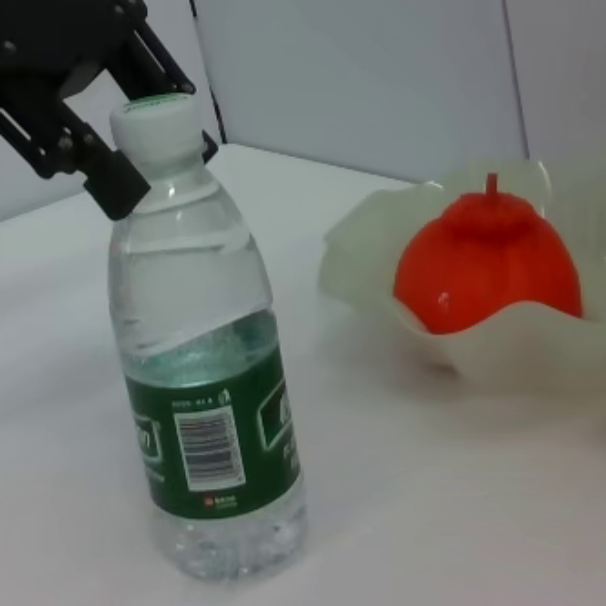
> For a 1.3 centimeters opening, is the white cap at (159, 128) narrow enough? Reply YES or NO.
NO
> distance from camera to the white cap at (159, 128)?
~38.0 centimeters
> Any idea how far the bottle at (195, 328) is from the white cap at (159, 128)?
~7.1 centimeters
